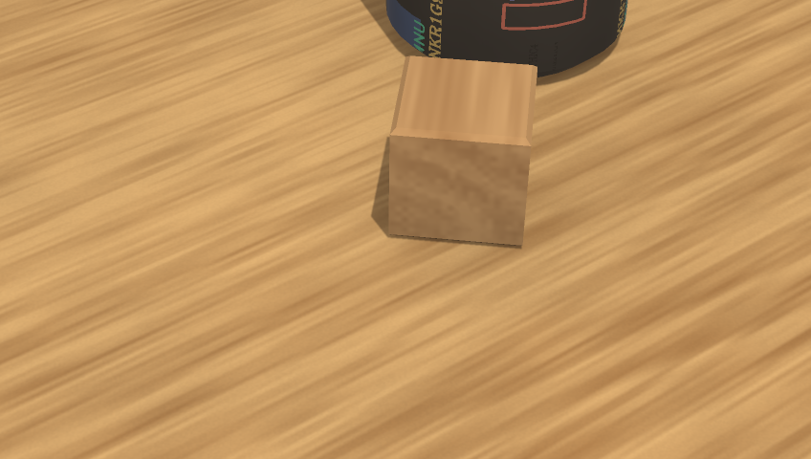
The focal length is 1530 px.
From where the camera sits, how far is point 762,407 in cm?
34.0

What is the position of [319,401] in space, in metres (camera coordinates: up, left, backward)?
(-0.038, 0.019, -0.339)

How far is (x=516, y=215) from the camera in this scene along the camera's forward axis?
1.223 feet

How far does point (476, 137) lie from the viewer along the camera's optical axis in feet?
1.181

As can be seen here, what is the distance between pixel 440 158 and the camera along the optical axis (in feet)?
1.195

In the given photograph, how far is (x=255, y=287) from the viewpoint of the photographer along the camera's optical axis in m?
0.368

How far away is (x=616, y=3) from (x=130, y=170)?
0.471ft

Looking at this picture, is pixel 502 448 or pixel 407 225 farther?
pixel 407 225

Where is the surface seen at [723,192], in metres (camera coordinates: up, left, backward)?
(0.010, -0.083, -0.398)

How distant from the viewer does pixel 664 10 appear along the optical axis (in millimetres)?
466

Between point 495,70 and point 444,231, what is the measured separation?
42 millimetres

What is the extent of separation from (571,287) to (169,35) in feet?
0.506

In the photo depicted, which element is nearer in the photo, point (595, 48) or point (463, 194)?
point (463, 194)

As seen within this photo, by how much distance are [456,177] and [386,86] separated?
7.3 cm

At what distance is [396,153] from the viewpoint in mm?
365

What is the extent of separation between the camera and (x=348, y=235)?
38.3 centimetres

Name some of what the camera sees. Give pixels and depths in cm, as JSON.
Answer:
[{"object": "block", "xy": [461, 150], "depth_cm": 36.2}]

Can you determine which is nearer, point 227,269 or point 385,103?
point 227,269
